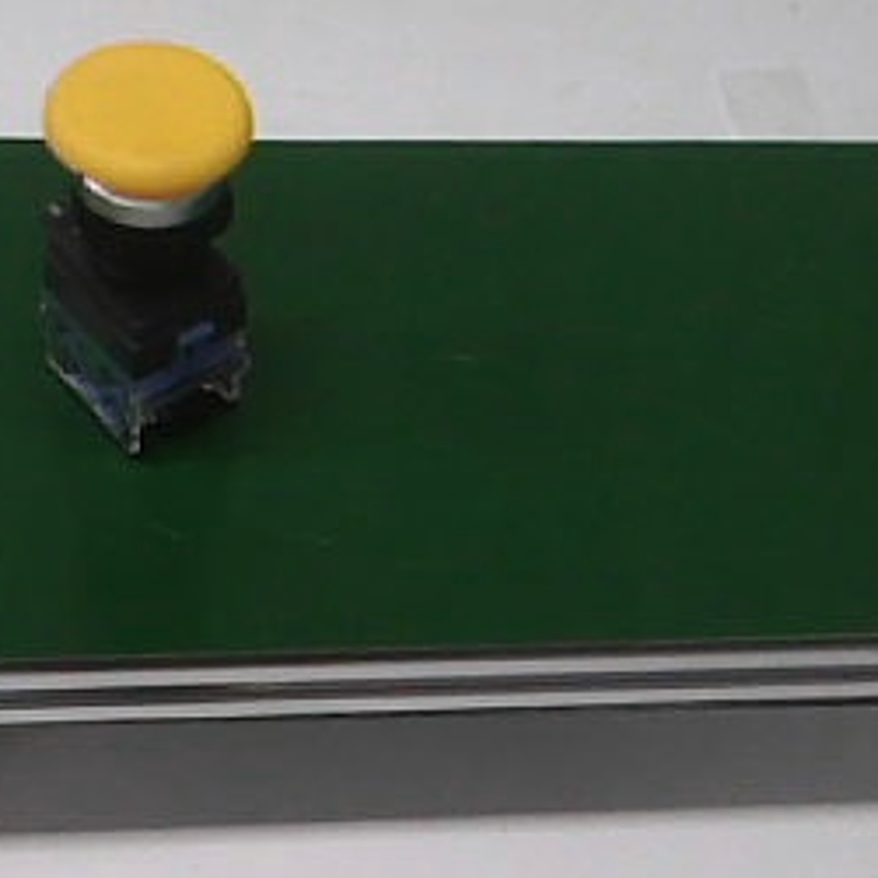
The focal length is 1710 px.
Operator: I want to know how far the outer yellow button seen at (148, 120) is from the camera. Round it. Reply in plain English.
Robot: Approximately 31 cm.
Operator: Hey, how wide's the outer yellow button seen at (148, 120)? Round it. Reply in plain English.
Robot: Best guess: 4 cm.
